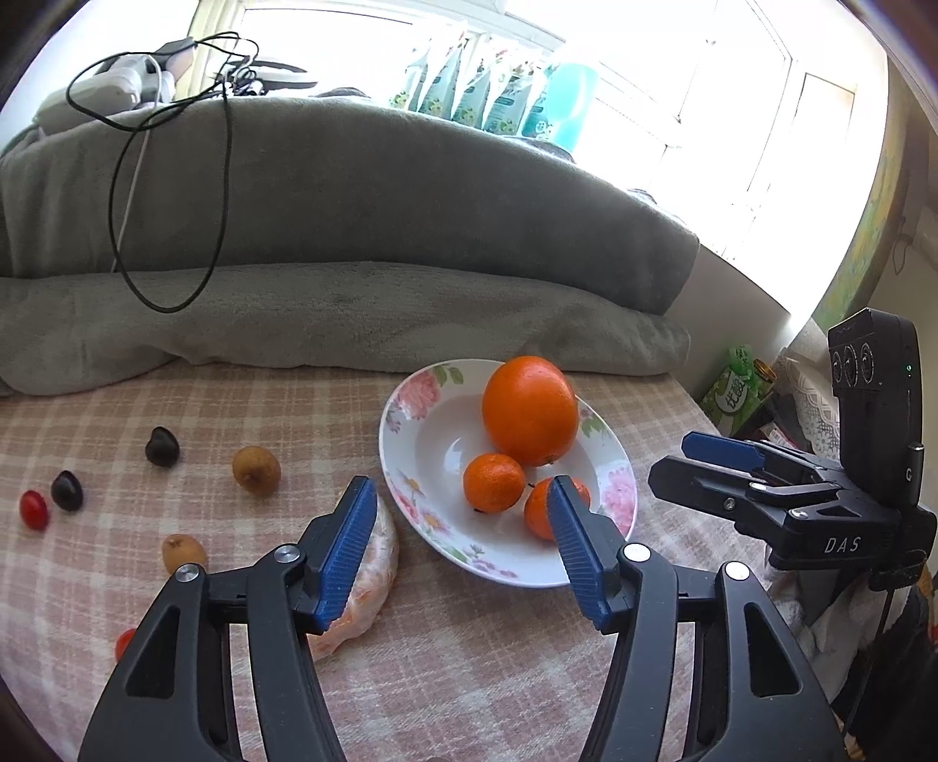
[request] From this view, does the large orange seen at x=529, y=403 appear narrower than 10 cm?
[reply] yes
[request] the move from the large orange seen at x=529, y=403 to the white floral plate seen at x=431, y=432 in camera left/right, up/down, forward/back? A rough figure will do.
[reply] 6 cm to the left, then 2 cm down, then 2 cm forward
